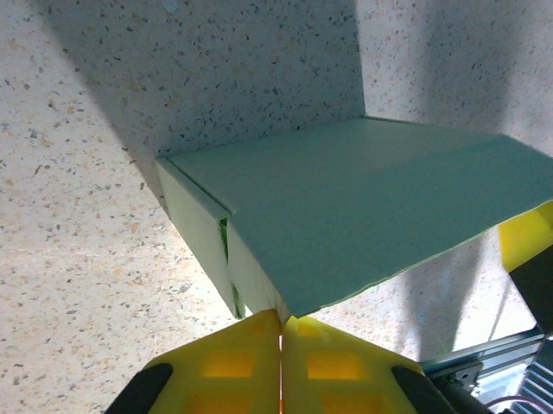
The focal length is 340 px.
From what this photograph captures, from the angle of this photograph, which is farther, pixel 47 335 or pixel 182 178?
pixel 47 335

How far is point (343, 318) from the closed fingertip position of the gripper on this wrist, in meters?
0.23

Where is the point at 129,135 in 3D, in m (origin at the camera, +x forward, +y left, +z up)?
(0.175, 0.077, 0.037)

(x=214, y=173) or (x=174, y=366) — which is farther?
(x=214, y=173)

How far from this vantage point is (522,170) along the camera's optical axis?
139mm

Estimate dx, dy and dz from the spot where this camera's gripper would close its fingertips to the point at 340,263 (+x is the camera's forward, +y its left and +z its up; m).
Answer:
(0.003, -0.017, 0.018)

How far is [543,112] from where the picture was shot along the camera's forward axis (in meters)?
0.37

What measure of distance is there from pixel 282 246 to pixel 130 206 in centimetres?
11.9

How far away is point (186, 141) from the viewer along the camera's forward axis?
0.19m

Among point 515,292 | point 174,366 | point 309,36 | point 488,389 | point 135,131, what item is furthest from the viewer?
point 488,389

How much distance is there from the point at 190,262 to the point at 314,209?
0.12m

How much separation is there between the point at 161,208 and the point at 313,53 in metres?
0.13

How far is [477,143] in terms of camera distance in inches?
6.15

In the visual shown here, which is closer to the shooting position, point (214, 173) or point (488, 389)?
point (214, 173)

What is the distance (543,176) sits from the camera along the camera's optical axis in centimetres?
13.7

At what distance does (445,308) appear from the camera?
39.6cm

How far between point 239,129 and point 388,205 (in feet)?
0.38

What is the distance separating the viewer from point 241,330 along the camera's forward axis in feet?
0.25

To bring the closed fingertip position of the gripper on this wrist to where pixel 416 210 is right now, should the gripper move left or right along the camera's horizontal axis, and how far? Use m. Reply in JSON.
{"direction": "right", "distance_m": 0.047}

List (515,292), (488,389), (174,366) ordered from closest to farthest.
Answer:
(174,366)
(515,292)
(488,389)

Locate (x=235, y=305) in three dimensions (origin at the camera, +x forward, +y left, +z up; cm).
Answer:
(13.7, 1.7, -4.1)

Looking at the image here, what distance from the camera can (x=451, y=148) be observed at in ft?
0.50

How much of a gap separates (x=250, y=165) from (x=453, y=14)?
220 mm

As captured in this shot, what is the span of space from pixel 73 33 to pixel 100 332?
16.3 cm

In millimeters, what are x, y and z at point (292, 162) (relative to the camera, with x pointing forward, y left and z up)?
(157, -7, 20)

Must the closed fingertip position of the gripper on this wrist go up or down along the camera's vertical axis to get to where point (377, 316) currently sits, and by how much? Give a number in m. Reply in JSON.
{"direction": "down", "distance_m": 0.076}

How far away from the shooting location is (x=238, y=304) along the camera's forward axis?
0.443ft
